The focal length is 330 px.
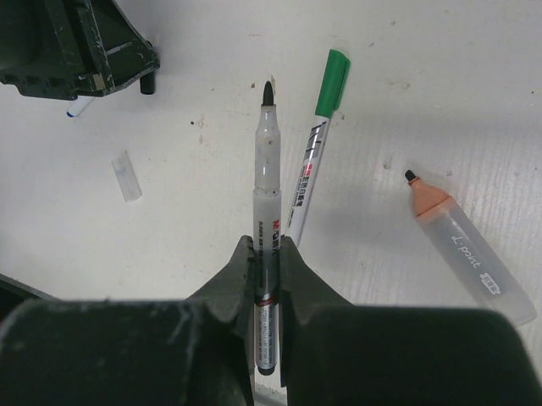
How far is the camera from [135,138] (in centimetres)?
29.5

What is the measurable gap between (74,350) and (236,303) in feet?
0.16

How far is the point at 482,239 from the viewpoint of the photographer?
185 mm

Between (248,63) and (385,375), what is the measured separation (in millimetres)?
247

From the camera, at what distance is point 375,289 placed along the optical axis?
21.9cm

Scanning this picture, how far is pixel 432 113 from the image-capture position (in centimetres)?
19.7

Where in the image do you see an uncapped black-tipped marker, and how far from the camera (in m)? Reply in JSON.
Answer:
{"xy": [267, 169], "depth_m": 0.105}

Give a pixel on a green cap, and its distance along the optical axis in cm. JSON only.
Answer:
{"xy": [333, 83], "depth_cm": 21.0}

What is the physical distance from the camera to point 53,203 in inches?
13.78

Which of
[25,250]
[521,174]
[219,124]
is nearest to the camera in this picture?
[521,174]

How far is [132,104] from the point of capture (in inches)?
11.54

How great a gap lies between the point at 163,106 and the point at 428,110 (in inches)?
8.11

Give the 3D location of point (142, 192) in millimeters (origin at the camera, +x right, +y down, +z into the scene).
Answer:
(-117, -12, 297)

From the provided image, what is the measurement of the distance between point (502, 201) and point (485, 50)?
8.6 centimetres

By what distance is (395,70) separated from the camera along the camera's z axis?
204 mm

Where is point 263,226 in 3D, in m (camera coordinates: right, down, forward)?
(-0.003, 0.007, 0.116)

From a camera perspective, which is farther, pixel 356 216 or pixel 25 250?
pixel 25 250

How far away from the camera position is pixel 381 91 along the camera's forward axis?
0.21m

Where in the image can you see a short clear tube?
(128, 175)

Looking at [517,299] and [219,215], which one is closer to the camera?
[517,299]
